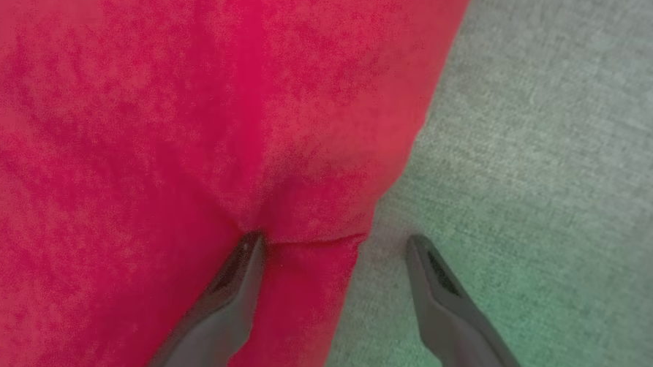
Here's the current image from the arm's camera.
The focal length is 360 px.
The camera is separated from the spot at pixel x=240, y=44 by 3.7 in.
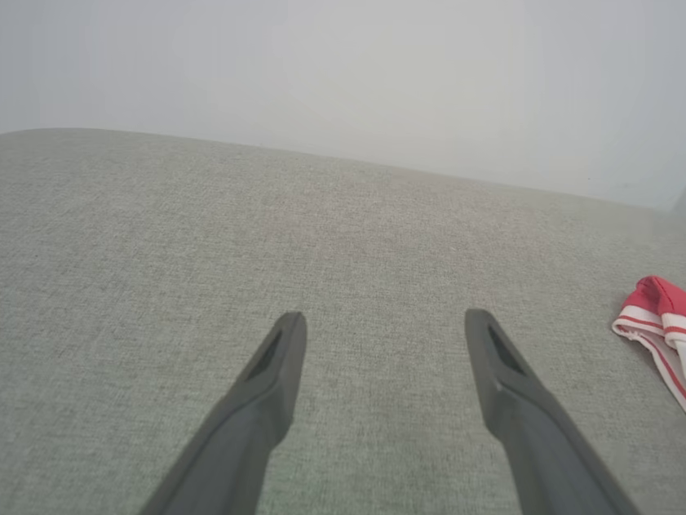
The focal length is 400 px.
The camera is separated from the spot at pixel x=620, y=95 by 19.9 in.
